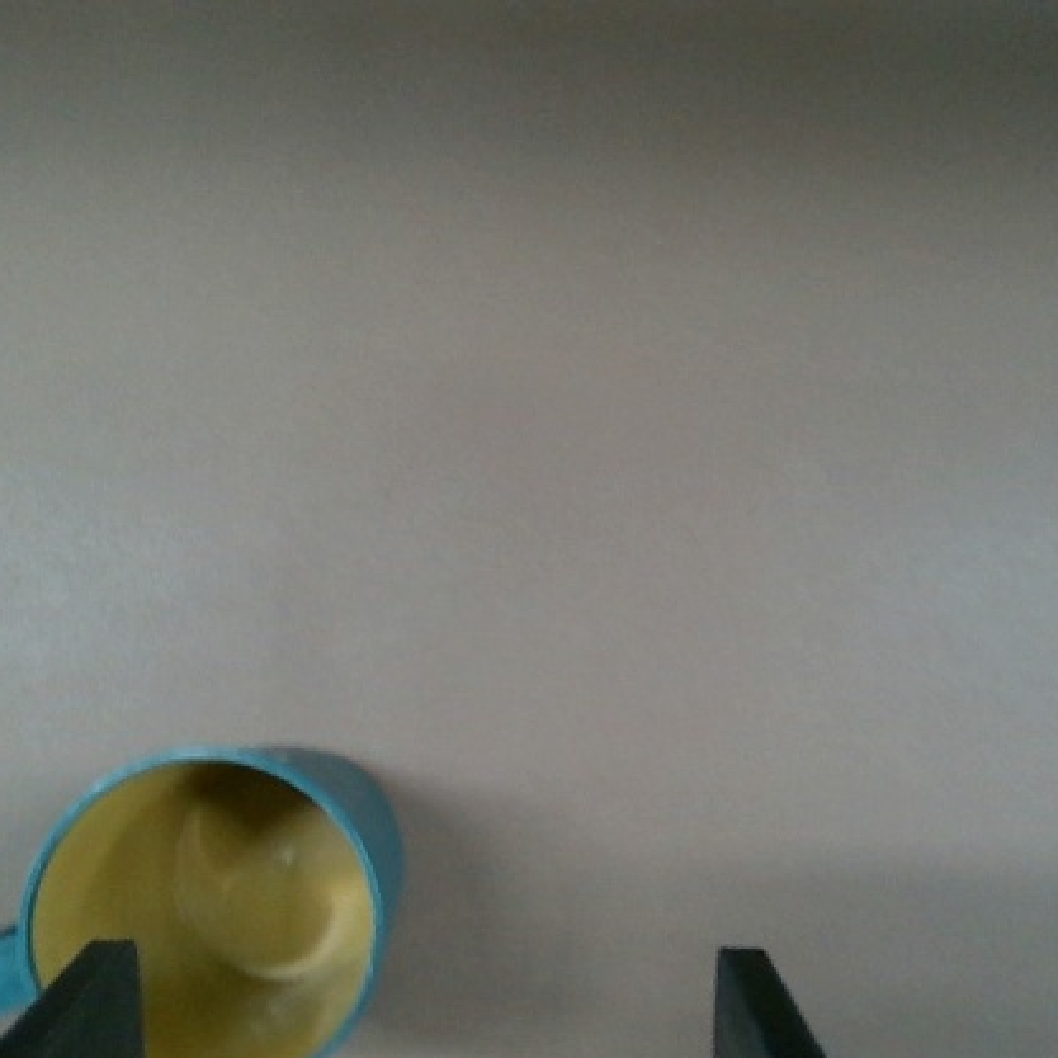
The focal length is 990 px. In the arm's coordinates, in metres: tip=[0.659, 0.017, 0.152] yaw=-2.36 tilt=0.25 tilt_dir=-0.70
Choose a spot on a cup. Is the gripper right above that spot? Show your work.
Cup: pixel (249, 863)
Going straight down, the gripper lands at: (474, 859)
Offset right in the picture ≈ -0.073 m
Offset up in the picture ≈ -0.001 m
Picture right, in the arm's axes = (cos(yaw), sin(yaw)) = (cos(-2.36), sin(-2.36)) = (-0.710, -0.704)
Picture up, in the arm's axes = (-sin(yaw), cos(yaw)) = (0.704, -0.710)
Move = offset right * picture right + offset up * picture up = -0.073 * (-0.710, -0.704) + (-0.001) * (0.704, -0.710) = (0.051, 0.052) m
Target = tip + move = (0.659, 0.017) + (0.051, 0.052) = (0.710, 0.069) m
Distance to move = sqrt(0.051^2 + 0.052^2) = 0.073 m
Lined up (within 0.02 m)? 0.073 >= 0.02, so no
